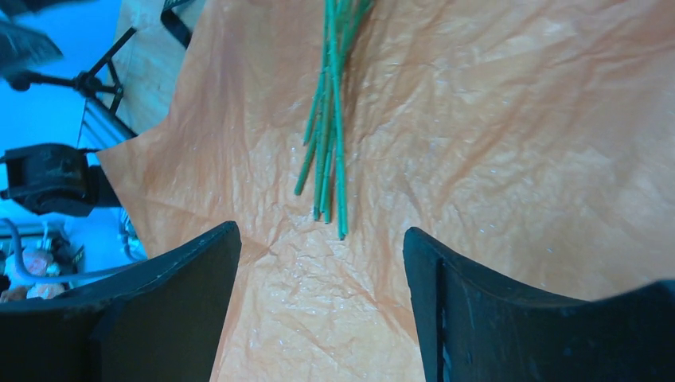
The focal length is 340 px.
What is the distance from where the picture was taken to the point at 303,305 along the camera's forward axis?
0.32m

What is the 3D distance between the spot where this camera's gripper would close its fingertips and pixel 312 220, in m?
0.17

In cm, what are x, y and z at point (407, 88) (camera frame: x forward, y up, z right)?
(25.9, 7.6, 5.6)

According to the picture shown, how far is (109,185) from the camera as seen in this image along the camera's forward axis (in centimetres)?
47.4

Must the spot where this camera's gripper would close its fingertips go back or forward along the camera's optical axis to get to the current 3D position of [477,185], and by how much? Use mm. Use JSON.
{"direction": "forward", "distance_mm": 75}

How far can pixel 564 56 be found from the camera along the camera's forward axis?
19.8cm

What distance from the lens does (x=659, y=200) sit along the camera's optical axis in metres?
0.16

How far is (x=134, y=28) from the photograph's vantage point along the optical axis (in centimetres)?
56.0

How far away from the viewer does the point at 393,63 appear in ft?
0.88

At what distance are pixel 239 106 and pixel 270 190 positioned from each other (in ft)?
0.33

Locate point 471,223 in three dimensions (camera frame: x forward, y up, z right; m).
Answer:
(0.229, -0.023, 0.092)

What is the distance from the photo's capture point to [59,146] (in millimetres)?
431

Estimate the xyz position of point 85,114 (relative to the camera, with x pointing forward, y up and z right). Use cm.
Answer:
(69.7, 15.5, -51.2)

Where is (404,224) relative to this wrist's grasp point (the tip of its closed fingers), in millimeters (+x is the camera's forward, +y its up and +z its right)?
(107, -8, 59)

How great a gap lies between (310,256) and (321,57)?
0.575 ft

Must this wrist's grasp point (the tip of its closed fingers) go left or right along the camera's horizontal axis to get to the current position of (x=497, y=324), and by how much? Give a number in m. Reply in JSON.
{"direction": "right", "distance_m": 0.035}

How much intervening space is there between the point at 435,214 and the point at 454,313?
0.553 ft

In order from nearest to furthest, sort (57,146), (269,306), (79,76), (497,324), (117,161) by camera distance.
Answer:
(497,324) < (269,306) < (57,146) < (117,161) < (79,76)

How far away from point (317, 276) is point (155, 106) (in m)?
0.38

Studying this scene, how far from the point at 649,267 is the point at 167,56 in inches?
22.19

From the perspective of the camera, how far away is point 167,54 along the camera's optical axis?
492 millimetres

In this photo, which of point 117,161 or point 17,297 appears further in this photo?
point 17,297

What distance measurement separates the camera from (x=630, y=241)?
0.17m

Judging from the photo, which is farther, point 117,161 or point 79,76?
point 79,76

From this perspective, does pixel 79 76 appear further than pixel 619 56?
Yes

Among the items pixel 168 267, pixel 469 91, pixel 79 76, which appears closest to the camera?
pixel 168 267

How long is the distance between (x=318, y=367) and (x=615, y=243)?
244 millimetres
